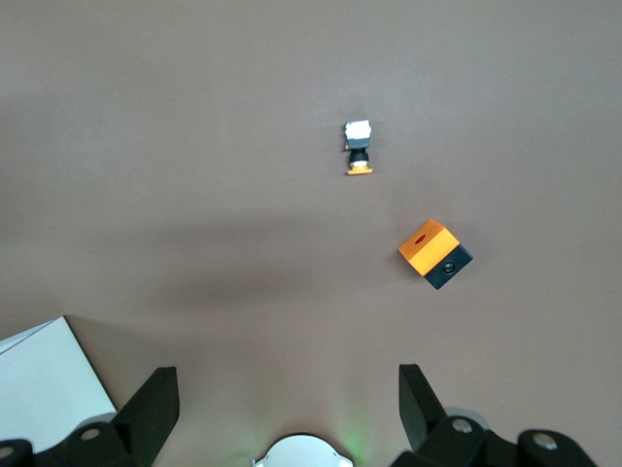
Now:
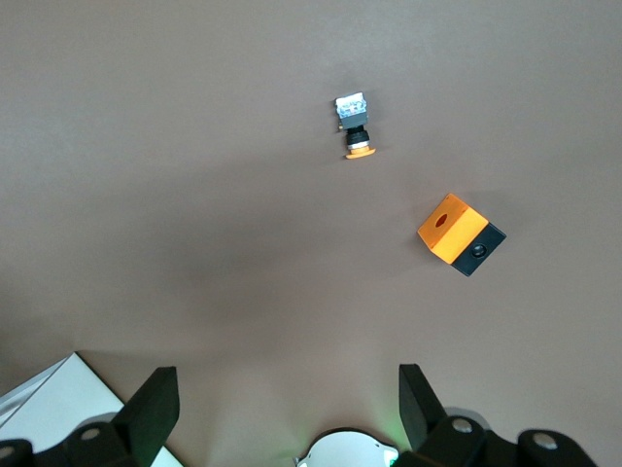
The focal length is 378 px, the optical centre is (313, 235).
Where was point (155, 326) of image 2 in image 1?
[147, 301]
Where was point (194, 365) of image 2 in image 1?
[174, 346]
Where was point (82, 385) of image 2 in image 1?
[63, 347]
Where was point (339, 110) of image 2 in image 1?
[347, 132]
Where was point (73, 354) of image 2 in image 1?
[60, 318]
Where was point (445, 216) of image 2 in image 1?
[424, 236]
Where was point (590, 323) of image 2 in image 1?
[539, 358]
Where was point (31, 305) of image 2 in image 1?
[34, 262]
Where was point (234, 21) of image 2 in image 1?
[274, 48]
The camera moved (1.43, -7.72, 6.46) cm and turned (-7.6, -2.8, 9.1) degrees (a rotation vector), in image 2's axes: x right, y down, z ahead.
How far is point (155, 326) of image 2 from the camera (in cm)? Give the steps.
Same point in image 1: (147, 301)
Lens distortion: small
With the camera's turn undone = (147, 301) rotated by (7.6, 2.8, -9.1) degrees = (179, 273)
Parallax in y = 273 - 326 = -53 px
Pixels from centre = 273 - 235 = 38 px
Depth = (focal length · move down - pixels from centre · move ahead) / parallax = (378 · (-7.72) - 38 · 6.46) / (-53) = (-2918.16 - 245.48) / (-53) = -3163.64 / (-53) = 59.7 cm
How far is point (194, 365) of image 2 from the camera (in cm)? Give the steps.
Same point in image 1: (174, 346)
Lens distortion: small
With the camera's turn undone = (174, 346) rotated by (7.6, 2.8, -9.1) degrees = (213, 310)
Parallax in y = 310 - 365 = -55 px
Pixels from centre = 310 - 235 = 75 px
Depth = (focal length · move down - pixels from centre · move ahead) / parallax = (378 · (-7.72) - 75 · 6.46) / (-55) = (-2918.16 - 484.5) / (-55) = -3402.66 / (-55) = 61.9 cm
